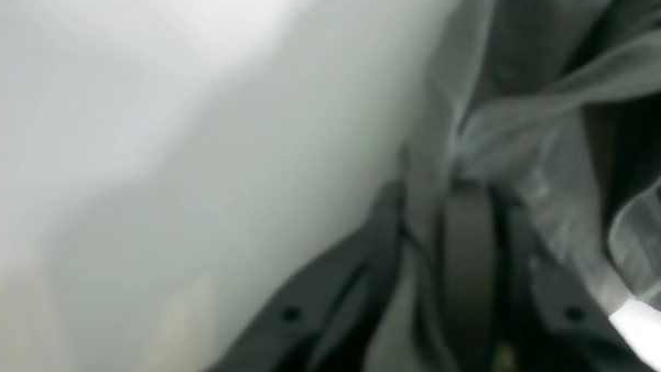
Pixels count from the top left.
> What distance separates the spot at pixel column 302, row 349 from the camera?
About 79 millimetres.
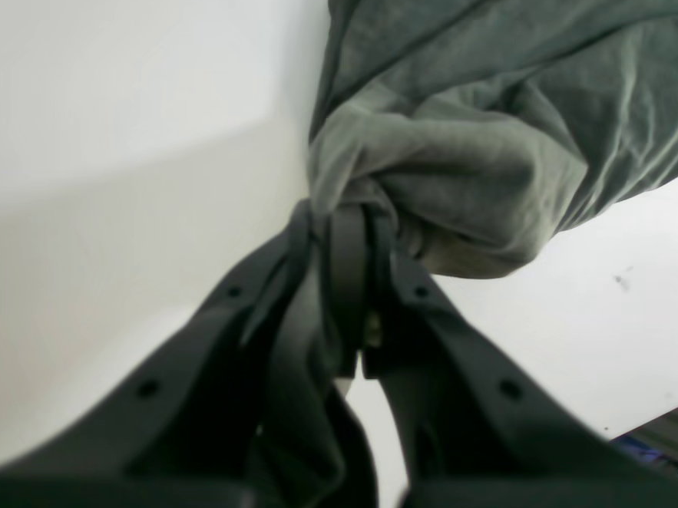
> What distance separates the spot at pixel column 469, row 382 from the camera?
About 66 millimetres.
